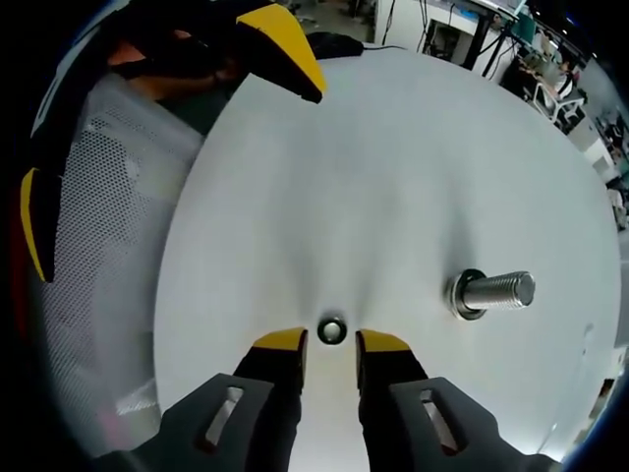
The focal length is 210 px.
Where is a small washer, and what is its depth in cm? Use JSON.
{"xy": [333, 331], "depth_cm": 12.5}
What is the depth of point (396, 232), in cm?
14.0
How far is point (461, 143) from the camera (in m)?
0.159
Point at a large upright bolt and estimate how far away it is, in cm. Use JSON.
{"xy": [491, 291], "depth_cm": 8.3}
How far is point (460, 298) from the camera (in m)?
0.112
